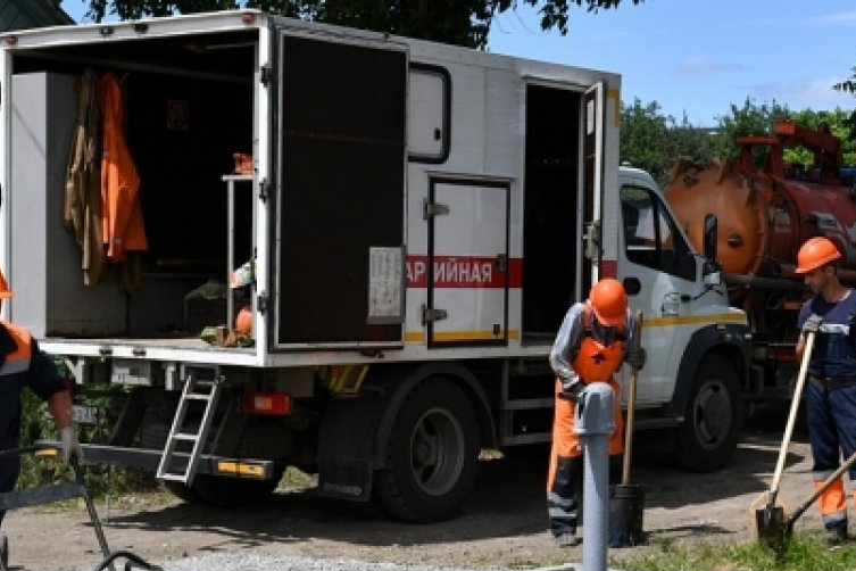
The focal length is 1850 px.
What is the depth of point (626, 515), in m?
11.758
